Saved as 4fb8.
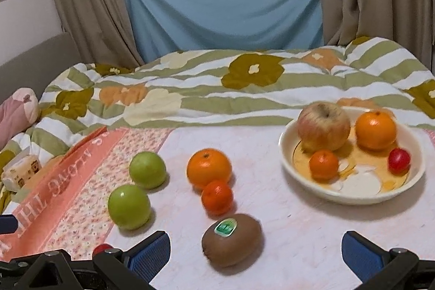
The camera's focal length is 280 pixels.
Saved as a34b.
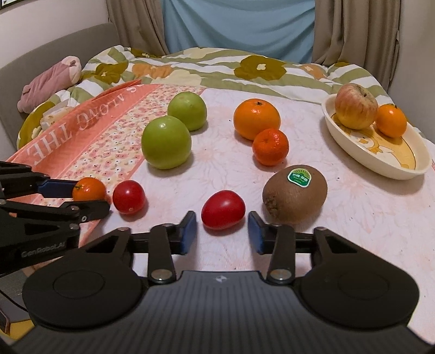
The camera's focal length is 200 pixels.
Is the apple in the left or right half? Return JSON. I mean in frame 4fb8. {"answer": "right"}
